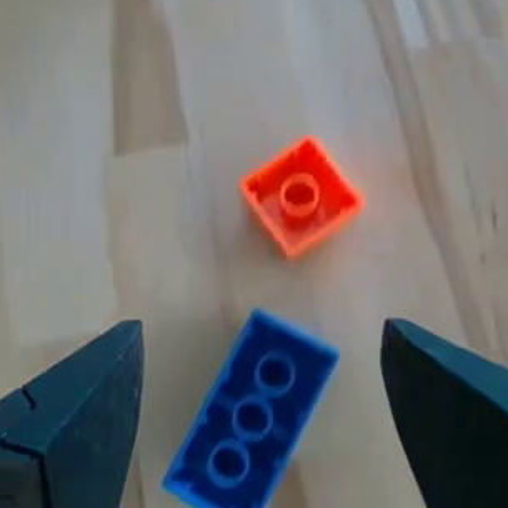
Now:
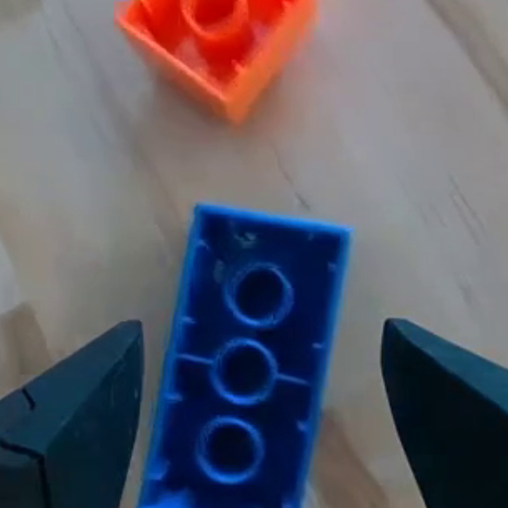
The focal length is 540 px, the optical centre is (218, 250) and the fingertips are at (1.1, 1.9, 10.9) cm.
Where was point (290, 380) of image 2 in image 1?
[278, 431]
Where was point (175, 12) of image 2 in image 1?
[275, 191]
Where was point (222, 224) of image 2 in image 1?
[266, 328]
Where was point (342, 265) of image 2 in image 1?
[328, 374]
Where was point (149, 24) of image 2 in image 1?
[257, 192]
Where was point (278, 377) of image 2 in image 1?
[271, 428]
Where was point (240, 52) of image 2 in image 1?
[306, 226]
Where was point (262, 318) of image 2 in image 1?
[272, 389]
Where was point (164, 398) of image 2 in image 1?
[198, 420]
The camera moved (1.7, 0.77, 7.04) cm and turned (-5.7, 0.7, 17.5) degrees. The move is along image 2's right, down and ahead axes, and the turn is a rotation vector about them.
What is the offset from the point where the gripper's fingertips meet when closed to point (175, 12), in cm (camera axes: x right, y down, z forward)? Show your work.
Same point in image 1: (275, 191)
Lens distortion: small
Corrected for the turn = (275, 191) rotated by (5.7, -0.7, -17.5) degrees = (240, 123)
Parallax in y = 123 - 12 = 111 px
Pixels from centre = 123 - 250 = -127 px
Depth = (focal length * move down - pixels from centre * move ahead) / parallax = (540 * 0.77 - (-127) * 7.04) / 111 = (415.8 - (-894.08)) / 111 = 1309.88 / 111 = 11.8 cm
Right of the camera = (x - centre x) * depth / focal length = (175 - 218) * 11.8 / 540 = -0.9 cm
Down from the camera = (y - centre y) * depth / focal length = (12 - 250) * 11.8 / 540 = -5.2 cm
From the fingertips = (right, down, depth) - fingertips = (-0.9, -5.2, 11.8) - (1.1, 1.9, 10.9) = (-2.0, -7.1, 0.9) cm
Is that point where the fingertips would close? no
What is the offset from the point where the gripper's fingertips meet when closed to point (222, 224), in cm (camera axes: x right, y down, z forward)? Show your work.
Same point in image 1: (266, 328)
Lens distortion: small
Corrected for the turn = (266, 328) rotated by (5.7, -0.7, -17.5) degrees = (272, 258)
Parallax in x = 272 - 222 = 50 px
Pixels from centre = 272 - 218 = 54 px
Depth = (focal length * move right - pixels from centre * move ahead) / parallax = (540 * 1.7 - 54 * 7.04) / 50 = (918 - 380.16) / 50 = 537.84 / 50 = 10.8 cm
Right of the camera = (x - centre x) * depth / focal length = (222 - 218) * 10.8 / 540 = 0.1 cm
Down from the camera = (y - centre y) * depth / focal length = (224 - 250) * 10.8 / 540 = -0.5 cm
From the fingertips = (right, down, depth) - fingertips = (0.1, -0.5, 10.8) - (1.1, 1.9, 10.9) = (-1.0, -2.4, -0.1) cm
Is that point where the fingertips would close? no
